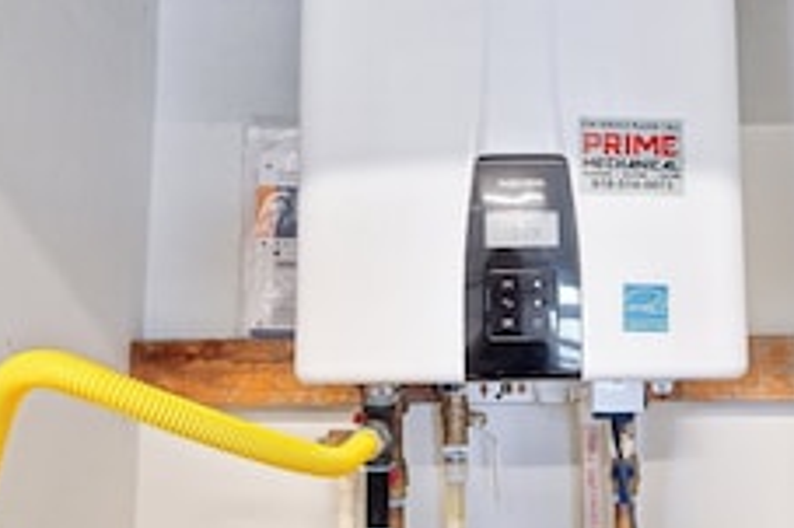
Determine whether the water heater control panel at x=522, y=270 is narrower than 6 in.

Yes.

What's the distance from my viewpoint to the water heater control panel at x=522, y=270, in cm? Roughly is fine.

Somewhere near 95 cm.

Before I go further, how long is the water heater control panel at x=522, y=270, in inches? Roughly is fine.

Roughly 8 in at its longest.

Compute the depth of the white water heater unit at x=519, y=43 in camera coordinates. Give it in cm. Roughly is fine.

Approximately 99 cm.

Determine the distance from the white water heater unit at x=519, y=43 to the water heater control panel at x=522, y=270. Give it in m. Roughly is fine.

It comes to 0.23 m.

